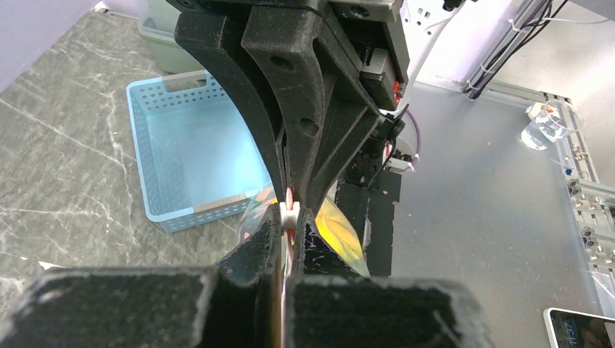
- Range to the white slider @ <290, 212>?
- 0.132 m
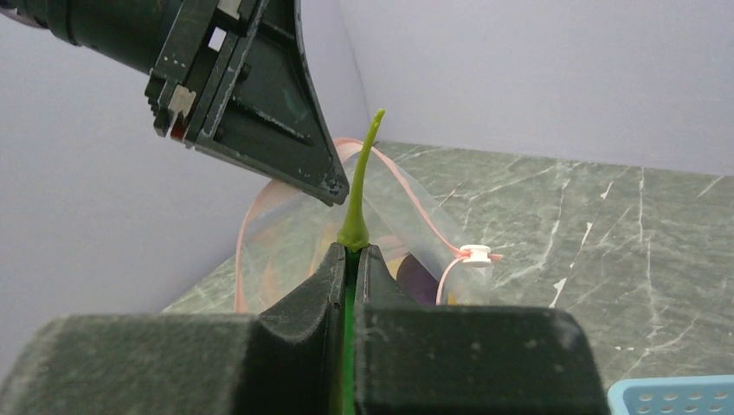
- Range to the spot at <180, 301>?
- 0.601 m
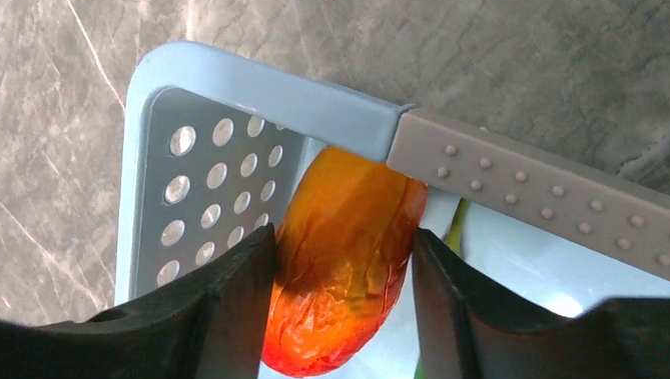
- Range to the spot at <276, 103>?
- 0.088 m
